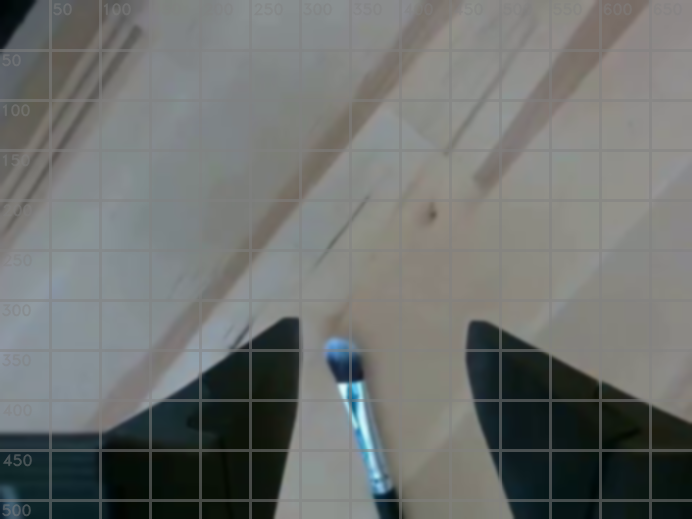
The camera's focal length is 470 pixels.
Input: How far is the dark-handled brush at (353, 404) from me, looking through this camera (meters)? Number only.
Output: 0.147
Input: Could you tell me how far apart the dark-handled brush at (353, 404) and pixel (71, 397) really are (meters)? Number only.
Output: 0.089
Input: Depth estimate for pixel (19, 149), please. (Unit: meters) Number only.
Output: 0.135
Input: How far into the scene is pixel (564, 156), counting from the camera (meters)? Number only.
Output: 0.137
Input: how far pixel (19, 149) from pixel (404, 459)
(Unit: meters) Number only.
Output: 0.150
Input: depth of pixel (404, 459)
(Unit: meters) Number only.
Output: 0.150
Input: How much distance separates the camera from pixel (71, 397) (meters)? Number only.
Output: 0.146
